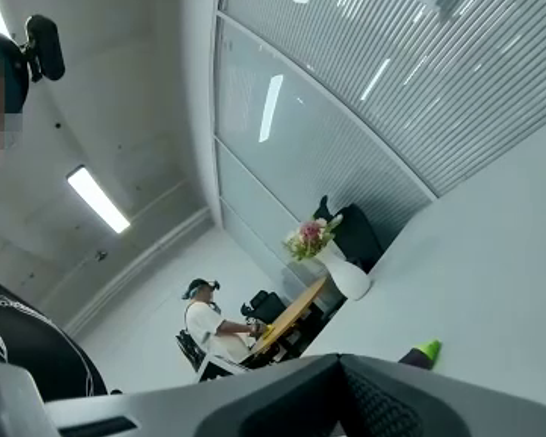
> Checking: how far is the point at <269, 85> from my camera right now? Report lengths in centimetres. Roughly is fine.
134 cm
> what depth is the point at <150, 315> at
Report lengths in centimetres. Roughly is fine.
373 cm
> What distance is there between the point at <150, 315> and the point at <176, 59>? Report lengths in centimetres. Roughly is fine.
369 cm
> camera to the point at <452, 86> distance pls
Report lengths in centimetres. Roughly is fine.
57 cm
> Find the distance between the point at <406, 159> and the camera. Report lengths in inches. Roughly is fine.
35 in
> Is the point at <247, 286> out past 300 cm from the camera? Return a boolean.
True
